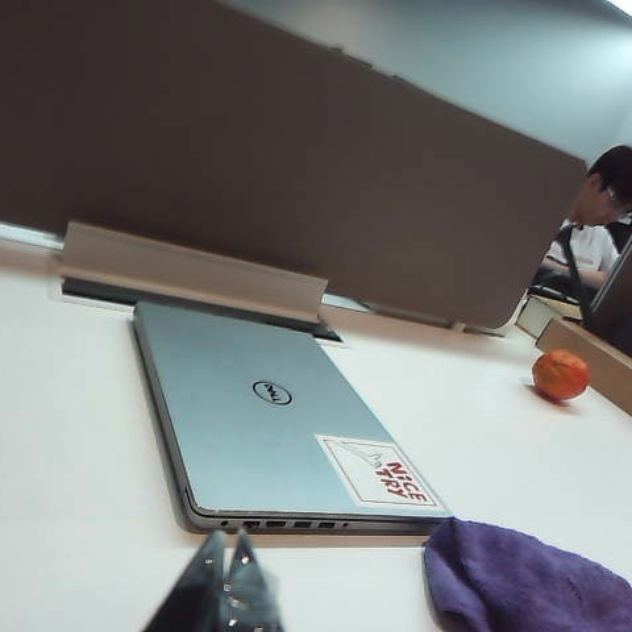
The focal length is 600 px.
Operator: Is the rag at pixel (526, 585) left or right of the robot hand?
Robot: That's right.
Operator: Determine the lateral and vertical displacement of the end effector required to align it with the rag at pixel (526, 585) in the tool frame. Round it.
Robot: Go 17 cm to the right and 29 cm down.
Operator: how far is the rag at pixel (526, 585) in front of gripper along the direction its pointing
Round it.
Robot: 21 cm from the fingertips.
